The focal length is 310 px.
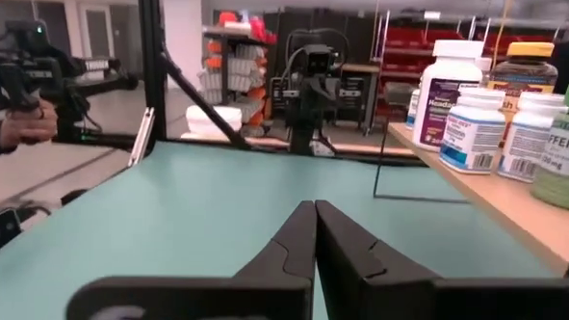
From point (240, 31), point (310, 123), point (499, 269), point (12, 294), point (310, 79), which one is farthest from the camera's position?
point (240, 31)

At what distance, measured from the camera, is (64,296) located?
320 millimetres

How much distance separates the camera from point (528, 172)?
309mm

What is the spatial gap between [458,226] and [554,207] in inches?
10.64

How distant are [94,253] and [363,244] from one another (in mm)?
420

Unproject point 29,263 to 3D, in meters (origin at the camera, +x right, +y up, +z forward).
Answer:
(-0.301, -0.122, 0.362)

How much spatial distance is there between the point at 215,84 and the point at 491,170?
8.649 feet

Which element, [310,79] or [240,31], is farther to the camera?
[240,31]

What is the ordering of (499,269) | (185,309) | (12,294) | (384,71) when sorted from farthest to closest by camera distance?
(384,71) > (499,269) > (12,294) > (185,309)

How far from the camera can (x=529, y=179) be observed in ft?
1.012

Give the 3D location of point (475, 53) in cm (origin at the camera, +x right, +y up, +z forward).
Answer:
(22.0, 12.3, 35.7)

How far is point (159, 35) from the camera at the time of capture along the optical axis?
699 mm

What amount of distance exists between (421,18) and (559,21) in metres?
1.822

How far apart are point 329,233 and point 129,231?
431mm

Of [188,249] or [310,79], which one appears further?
[310,79]

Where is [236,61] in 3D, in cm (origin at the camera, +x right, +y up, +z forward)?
(-43.2, 88.4, 278.1)

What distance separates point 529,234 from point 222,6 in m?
4.991

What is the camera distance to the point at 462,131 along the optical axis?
321mm

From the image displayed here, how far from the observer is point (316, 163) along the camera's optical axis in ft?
2.434

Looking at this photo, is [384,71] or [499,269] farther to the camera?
[384,71]

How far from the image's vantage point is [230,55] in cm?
276.2

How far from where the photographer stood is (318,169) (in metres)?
0.709

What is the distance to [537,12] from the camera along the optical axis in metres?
4.234
